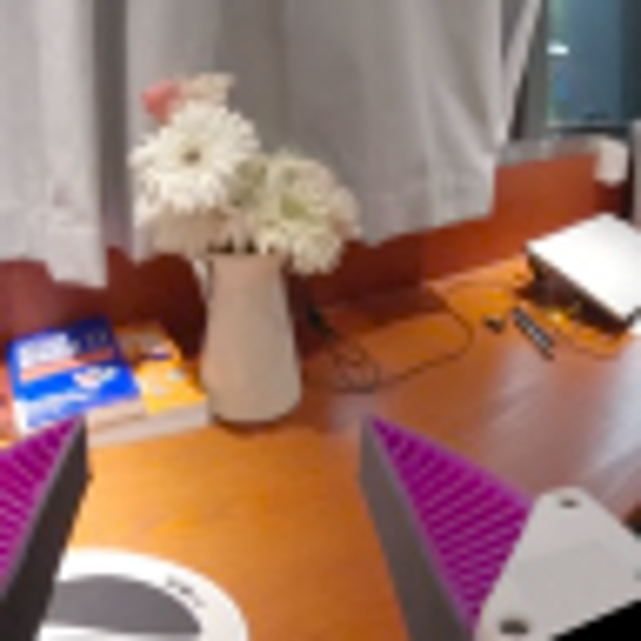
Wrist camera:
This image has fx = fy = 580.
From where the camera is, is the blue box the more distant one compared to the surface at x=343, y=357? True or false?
false

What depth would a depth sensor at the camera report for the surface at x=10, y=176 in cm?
about 63.3 cm

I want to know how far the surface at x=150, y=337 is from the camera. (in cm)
about 79.2 cm

